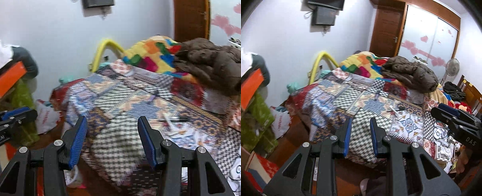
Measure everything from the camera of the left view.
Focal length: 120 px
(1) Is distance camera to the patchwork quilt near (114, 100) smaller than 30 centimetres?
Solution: no
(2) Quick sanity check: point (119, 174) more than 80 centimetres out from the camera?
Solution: no
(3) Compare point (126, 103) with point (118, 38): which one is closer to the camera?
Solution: point (126, 103)
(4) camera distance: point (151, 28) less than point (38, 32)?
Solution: no
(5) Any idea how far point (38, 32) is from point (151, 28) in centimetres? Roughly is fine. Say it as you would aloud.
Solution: one hundred ninety-two centimetres
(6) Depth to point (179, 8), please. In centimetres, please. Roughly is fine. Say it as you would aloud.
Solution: two hundred centimetres
